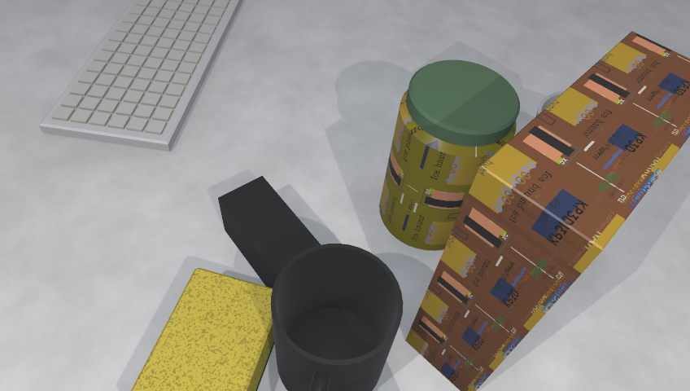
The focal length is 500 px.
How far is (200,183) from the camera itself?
0.475 metres

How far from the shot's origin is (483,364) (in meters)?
0.325

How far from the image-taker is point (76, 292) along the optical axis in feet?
1.308

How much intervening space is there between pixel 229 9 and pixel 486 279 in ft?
1.678

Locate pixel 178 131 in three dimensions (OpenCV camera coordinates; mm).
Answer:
(-171, -66, 510)

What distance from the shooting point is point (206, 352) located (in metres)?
0.336

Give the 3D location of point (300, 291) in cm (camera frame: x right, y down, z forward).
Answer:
(-3.2, 6.9, 36.0)

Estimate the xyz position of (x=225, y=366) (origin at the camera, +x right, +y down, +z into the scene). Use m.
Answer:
(-0.079, 0.114, 0.331)

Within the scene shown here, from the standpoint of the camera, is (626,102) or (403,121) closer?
(626,102)

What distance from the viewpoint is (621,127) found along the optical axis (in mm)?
253

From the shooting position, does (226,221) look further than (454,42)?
No

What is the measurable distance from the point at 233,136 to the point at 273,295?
25.5 centimetres

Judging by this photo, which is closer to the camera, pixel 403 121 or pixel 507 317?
pixel 507 317

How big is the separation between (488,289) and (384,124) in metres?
0.300

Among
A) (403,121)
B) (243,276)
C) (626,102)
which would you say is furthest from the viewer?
(243,276)

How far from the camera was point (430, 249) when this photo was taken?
43.9 cm

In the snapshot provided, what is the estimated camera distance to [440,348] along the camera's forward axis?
356 mm

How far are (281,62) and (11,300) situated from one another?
36.9 cm

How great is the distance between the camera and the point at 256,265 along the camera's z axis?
406mm

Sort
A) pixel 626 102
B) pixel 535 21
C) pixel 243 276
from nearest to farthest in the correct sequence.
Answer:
pixel 626 102 → pixel 243 276 → pixel 535 21

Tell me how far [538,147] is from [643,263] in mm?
293

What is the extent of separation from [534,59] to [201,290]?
505mm

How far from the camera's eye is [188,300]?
1.175 ft
